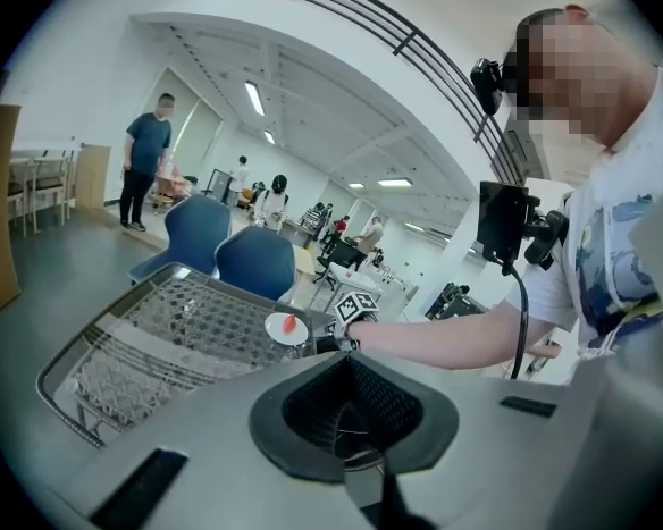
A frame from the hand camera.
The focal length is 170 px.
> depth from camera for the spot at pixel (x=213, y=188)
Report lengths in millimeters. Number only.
4024
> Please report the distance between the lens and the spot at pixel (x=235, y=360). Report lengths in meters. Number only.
0.389
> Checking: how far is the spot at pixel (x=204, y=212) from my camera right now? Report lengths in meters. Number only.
0.920
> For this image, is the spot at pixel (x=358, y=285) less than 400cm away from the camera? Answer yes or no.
Yes
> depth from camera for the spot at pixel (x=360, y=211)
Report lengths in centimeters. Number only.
578.5
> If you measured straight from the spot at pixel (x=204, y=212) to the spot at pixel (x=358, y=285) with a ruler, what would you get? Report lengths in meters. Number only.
1.655
